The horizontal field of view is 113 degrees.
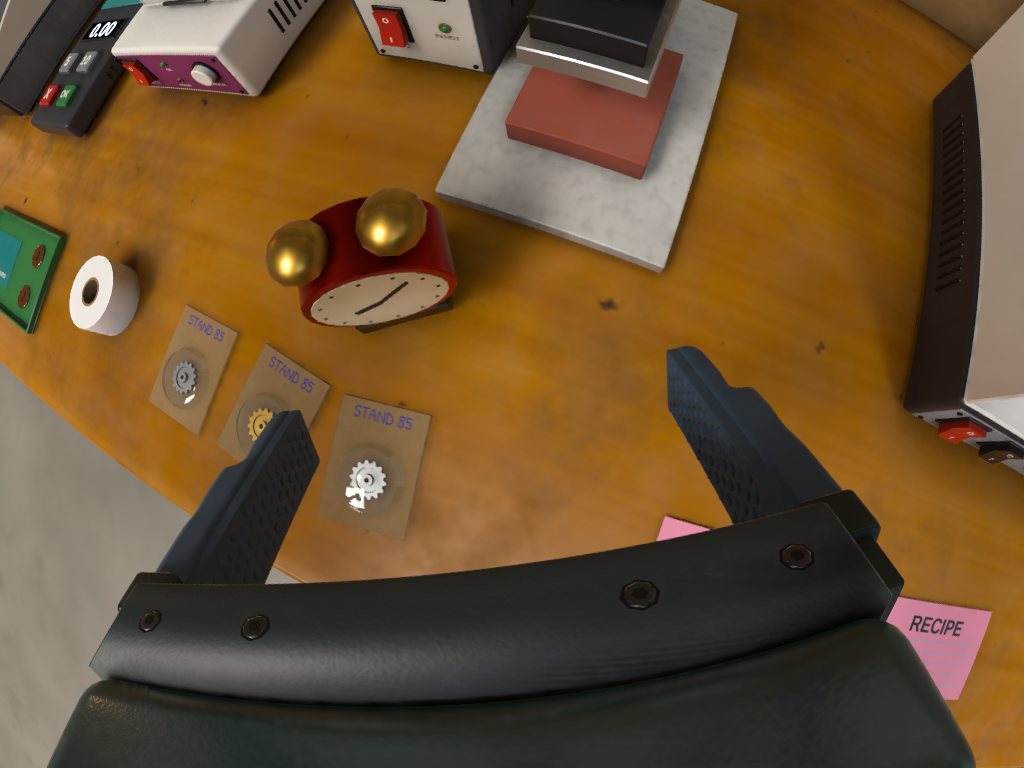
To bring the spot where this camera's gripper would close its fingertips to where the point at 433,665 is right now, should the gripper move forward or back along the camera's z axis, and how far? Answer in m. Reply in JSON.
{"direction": "back", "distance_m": 0.101}

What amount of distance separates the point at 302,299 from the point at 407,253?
2.31 inches

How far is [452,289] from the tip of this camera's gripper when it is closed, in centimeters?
13.6

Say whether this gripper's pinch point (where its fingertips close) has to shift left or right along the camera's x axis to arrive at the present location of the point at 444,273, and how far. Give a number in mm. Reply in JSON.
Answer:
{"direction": "left", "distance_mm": 24}

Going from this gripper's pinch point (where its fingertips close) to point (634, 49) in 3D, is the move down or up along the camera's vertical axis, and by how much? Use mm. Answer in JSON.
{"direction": "up", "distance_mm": 164}

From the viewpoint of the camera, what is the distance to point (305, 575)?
0.303m

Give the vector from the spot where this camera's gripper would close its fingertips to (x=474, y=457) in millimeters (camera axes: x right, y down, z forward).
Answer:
(-13, 36, 149)

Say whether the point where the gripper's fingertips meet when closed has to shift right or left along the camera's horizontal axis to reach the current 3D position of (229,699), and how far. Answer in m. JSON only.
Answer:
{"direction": "left", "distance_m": 0.026}

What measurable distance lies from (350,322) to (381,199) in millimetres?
91

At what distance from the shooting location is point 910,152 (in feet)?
0.966

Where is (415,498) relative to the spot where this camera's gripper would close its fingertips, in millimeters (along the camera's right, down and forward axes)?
(-49, 61, 150)

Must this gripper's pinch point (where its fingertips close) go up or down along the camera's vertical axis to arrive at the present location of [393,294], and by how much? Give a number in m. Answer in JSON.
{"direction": "up", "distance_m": 0.052}

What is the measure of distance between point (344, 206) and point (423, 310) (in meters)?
0.088

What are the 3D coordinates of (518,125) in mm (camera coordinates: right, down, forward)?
(4, -157, 288)

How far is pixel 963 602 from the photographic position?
0.846ft

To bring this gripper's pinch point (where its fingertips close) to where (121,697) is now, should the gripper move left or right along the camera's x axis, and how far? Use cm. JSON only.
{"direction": "left", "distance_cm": 4.3}

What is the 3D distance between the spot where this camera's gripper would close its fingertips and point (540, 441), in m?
0.151

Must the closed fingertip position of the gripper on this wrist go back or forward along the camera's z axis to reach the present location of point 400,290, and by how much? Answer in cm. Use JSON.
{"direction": "forward", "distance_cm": 10.1}

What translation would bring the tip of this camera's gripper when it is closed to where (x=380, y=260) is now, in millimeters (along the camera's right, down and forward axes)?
(-50, -63, 71)

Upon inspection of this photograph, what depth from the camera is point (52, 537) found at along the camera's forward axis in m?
1.163
